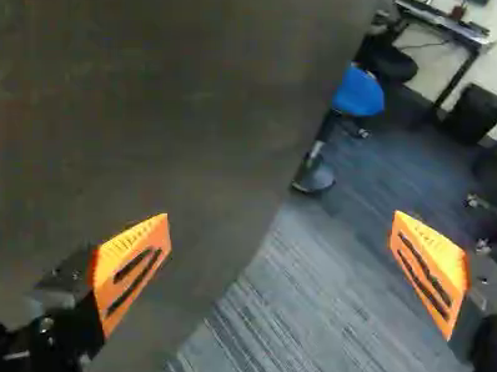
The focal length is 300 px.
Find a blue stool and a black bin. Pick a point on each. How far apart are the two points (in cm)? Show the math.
Blue stool: pixel (360, 96), depth: about 118.0 cm
Black bin: pixel (480, 109), depth: about 227.1 cm
Gap in the image plane: about 124.4 cm
Depth gap = 227.1 - 118.0 = 109.1 cm
Distance = sqrt(gap in the image plane^2 + depth gap^2) = sqrt(124.4^2 + 109.1^2) = 165.5 cm
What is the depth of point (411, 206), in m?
1.63
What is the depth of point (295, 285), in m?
1.09
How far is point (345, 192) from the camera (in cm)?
155.7
